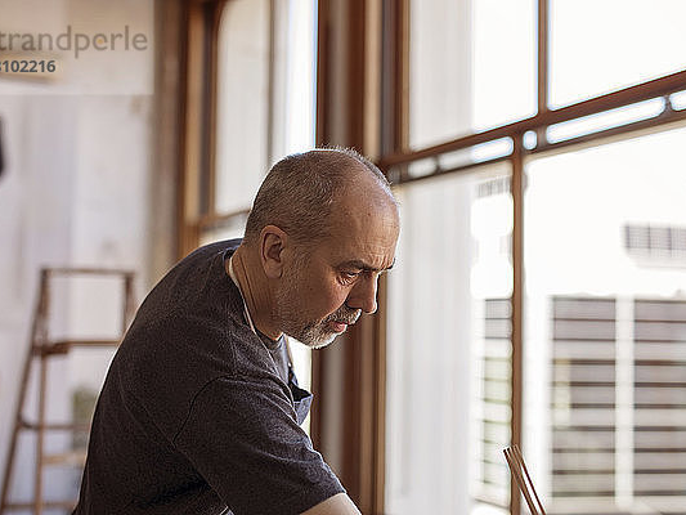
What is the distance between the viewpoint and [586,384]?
25.3m

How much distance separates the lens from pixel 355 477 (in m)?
3.56

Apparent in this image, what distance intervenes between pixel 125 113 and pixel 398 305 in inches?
93.5

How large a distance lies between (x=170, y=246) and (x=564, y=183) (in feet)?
38.6

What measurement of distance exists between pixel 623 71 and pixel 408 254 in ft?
4.00

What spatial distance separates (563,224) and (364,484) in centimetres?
1570

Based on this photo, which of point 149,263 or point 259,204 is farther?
point 149,263

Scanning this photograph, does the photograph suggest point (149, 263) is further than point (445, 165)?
Yes

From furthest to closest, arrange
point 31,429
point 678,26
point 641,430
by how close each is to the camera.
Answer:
1. point 641,430
2. point 31,429
3. point 678,26

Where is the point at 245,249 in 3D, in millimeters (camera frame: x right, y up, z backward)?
(-173, 15, -1767)

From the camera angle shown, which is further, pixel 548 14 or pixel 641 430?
pixel 641 430

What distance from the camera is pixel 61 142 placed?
5.10 m

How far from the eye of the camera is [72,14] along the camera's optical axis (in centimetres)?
504

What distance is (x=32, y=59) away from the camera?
16.7 ft

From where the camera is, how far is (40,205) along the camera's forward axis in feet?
16.5

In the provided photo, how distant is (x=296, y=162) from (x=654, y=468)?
2412cm

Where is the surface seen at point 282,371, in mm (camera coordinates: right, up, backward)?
(-115, -217, -1907)

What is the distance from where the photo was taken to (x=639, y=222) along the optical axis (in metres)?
20.8

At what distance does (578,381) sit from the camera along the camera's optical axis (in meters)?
24.5

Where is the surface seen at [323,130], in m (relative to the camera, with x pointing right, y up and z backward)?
(-0.07, 0.47, -3.74)

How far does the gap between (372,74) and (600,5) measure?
1.09m

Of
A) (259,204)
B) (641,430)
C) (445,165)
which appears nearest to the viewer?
(259,204)

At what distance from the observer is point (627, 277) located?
2095 cm
